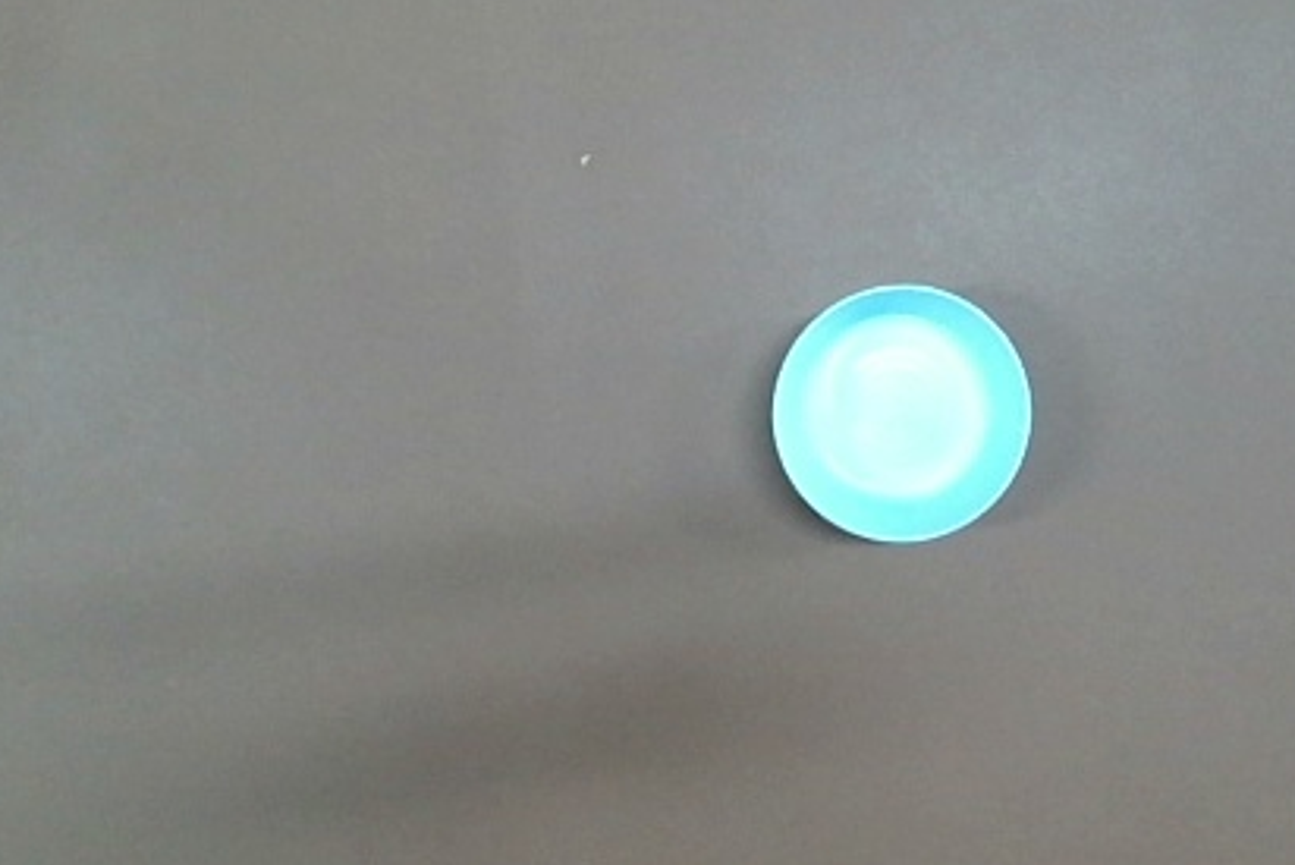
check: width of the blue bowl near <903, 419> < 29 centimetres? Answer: yes
